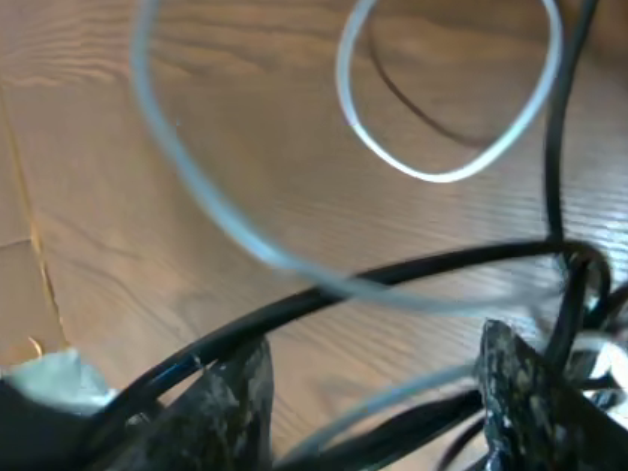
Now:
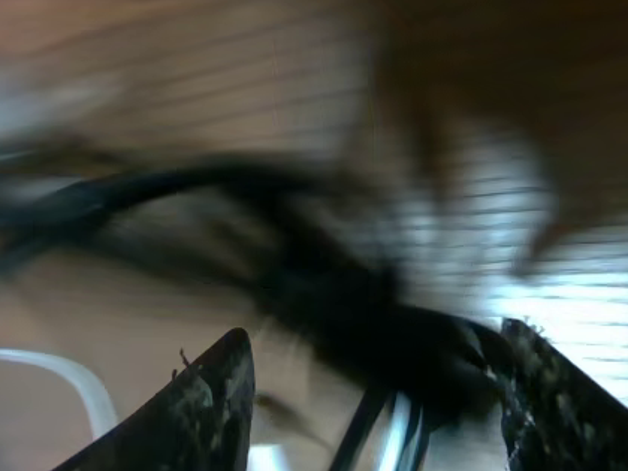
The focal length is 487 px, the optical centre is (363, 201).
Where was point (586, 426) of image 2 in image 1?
on the gripper
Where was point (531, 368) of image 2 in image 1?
on the gripper
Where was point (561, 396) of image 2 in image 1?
on the gripper
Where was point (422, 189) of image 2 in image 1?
out of view
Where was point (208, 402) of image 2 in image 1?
on the gripper
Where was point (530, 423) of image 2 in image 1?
on the gripper
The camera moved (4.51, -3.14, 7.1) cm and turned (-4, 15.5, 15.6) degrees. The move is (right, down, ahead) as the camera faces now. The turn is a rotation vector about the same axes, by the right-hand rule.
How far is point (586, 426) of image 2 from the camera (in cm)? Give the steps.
In image 1: it moves with the camera, so can't triangulate
Depth by eye ≈ 6.2 cm
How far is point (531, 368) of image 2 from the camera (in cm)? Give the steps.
In image 1: it moves with the camera, so can't triangulate
Depth by eye ≈ 7.9 cm
